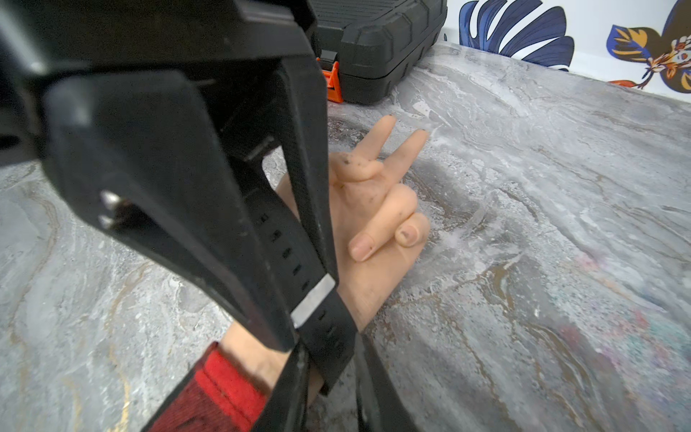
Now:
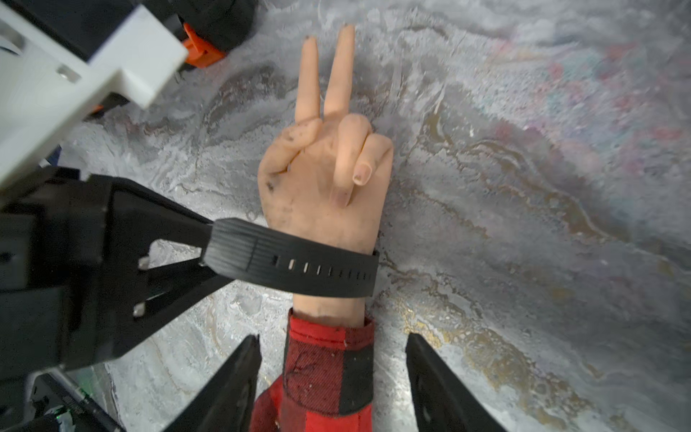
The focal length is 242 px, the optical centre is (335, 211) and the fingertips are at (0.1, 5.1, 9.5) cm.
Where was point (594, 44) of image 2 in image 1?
[684, 324]
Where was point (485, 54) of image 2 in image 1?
[570, 256]
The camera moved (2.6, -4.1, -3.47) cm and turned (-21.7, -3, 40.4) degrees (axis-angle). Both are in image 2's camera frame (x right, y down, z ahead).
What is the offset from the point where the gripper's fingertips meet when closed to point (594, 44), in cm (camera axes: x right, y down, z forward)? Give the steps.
Match in image 1: (684, 324)
Lens distortion: small
Corrected for the turn = (684, 324) rotated by (21.7, 3, -40.4) degrees = (720, -60)
Shift in x = 720 - 594 = 126 px
Pixels from centre = 720 - 335 = 385 px
Depth = (focal length * move right - pixels from centre * move ahead) / shift = (242 * 2.6 - 385 * (-3.47)) / 126 = (629.2 - (-1335.95)) / 126 = 1965.15 / 126 = 15.6 cm
Right of the camera ~ 16.8 cm
Down from the camera ~ -10.1 cm
Offset = (right, down, depth) - fingertips = (16.8, -10.1, 15.6) - (0.1, 5.1, 9.5) = (16.7, -15.2, 6.1) cm
Between the fingers? no
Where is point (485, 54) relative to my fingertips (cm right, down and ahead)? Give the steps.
Match in image 1: (570, 256)
Lens distortion: small, but non-square pixels can throw off triangulation
Depth ~ 18.2 cm
Right of the camera ~ 11.4 cm
Down from the camera ~ -11.1 cm
Offset = (right, down, depth) - fingertips = (11.4, -11.1, 18.2) - (0.1, 5.1, 9.5) = (11.3, -16.2, 8.7) cm
Between the fingers? no
